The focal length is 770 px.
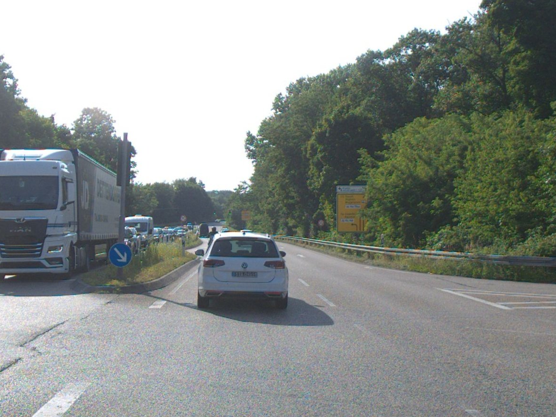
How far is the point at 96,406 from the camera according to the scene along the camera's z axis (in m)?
6.40

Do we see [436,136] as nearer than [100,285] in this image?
No

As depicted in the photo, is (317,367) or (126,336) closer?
(317,367)

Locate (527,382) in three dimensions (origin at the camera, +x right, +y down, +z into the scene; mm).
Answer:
(2606, 1734, 8108)

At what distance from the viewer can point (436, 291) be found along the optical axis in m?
20.0

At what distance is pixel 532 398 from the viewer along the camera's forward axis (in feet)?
24.1

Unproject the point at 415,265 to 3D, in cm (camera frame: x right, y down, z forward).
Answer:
(573, 227, 3222)

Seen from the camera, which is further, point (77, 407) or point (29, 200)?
point (29, 200)

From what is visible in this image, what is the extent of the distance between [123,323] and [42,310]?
2953mm

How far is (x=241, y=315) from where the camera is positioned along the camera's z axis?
1365 cm

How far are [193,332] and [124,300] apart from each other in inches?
194

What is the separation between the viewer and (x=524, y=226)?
111 feet

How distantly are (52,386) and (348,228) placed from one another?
54.6m

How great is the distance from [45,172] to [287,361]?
15.4 m

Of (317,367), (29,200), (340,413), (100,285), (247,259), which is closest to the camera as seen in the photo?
(340,413)

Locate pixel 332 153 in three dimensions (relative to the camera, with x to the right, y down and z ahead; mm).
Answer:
(5025, -4932, 72227)

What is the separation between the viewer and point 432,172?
148 feet

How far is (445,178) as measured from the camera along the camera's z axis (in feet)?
153

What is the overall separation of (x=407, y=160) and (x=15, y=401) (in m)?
40.7

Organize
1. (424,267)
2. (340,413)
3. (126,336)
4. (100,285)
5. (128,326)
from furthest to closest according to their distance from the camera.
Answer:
(424,267) → (100,285) → (128,326) → (126,336) → (340,413)

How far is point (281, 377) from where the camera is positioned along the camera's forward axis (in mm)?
7995

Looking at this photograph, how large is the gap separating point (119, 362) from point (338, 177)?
63.3m

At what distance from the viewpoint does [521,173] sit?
37.3m
